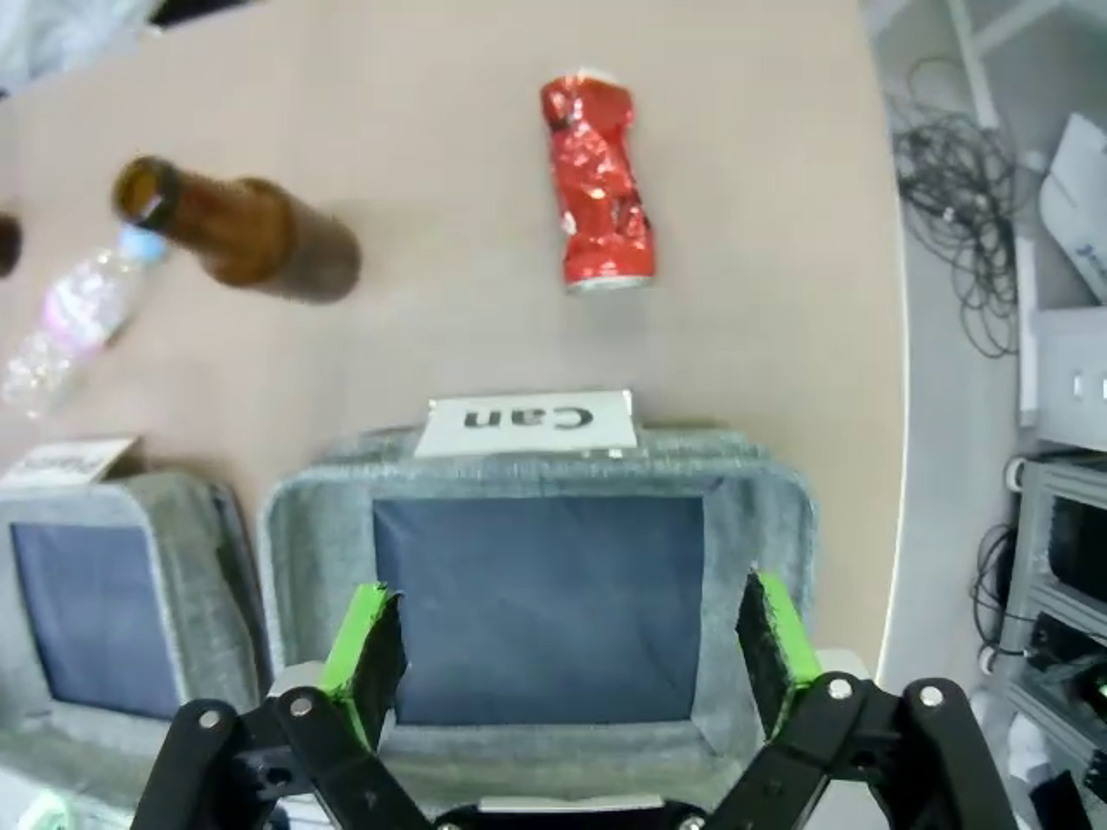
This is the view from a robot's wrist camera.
**Question:** Width of the red can please. Measure in cm. No need to be exact. Answer in a sentence.
**Answer:** Side to side, the width of the red can is about 4 cm.

**Question:** Give me the depth of the Can basket. Measure in cm. No need to be exact. Answer in a sentence.
**Answer:** The Can basket lies at roughly 36 cm from the camera.

